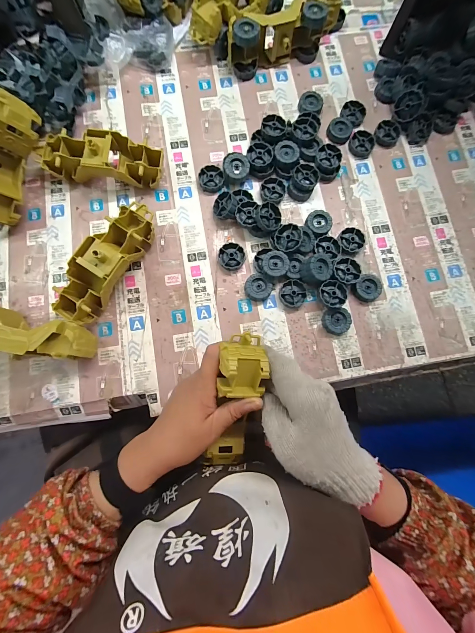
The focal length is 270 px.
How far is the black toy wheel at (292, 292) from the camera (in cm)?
38.2
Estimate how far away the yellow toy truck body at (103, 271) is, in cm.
36.0
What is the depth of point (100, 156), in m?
0.353
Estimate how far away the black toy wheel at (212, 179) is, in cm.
40.3
